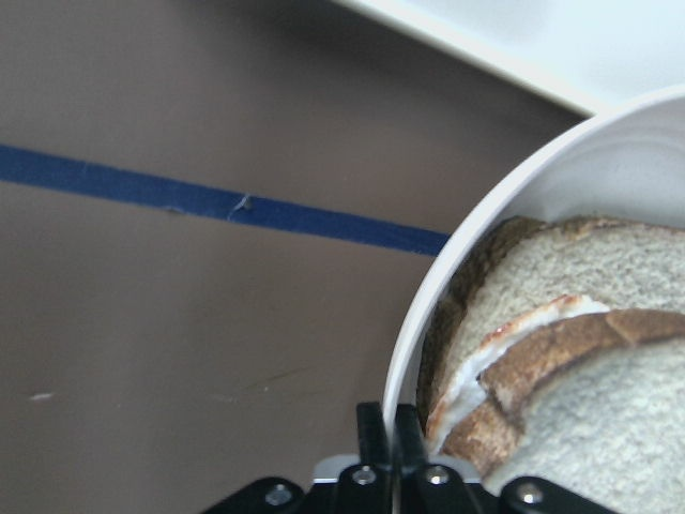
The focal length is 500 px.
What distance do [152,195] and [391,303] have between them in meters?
0.105

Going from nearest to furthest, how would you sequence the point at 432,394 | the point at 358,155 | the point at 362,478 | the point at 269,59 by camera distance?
the point at 362,478 → the point at 432,394 → the point at 269,59 → the point at 358,155

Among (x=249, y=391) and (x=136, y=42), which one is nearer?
(x=136, y=42)

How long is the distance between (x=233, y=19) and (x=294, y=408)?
0.153m

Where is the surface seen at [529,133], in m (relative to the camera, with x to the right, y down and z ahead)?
(0.078, -0.053, 0.212)

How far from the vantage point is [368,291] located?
0.209 m

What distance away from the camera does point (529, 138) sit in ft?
0.699

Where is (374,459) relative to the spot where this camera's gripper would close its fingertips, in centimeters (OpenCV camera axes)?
(-0.5, -0.8, -3.7)

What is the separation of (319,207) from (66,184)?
0.085m

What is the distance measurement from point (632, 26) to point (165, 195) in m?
0.205

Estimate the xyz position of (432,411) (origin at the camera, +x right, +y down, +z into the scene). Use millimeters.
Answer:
(24, 44, 140)

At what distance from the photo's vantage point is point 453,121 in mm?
197

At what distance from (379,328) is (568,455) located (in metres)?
0.096

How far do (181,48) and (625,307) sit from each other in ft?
0.517

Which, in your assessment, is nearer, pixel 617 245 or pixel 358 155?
pixel 617 245

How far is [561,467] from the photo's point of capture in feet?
0.447

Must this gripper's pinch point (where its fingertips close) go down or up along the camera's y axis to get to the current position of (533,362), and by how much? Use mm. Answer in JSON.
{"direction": "up", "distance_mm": 31}

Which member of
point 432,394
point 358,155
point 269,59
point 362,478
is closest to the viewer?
point 362,478

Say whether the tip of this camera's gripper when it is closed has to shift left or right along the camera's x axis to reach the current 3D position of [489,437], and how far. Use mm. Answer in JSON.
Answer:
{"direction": "right", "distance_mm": 26}

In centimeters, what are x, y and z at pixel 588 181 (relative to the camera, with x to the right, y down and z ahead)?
(7.9, -2.4, 16.2)

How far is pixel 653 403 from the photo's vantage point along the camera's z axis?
0.432 feet

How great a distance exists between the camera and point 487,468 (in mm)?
138

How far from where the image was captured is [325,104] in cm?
17.7

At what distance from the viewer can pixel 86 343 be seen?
17.5 cm

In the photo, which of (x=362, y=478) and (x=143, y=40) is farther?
(x=143, y=40)

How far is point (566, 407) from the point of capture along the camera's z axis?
12.7 cm

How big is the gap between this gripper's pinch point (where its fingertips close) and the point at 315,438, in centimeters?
7.1
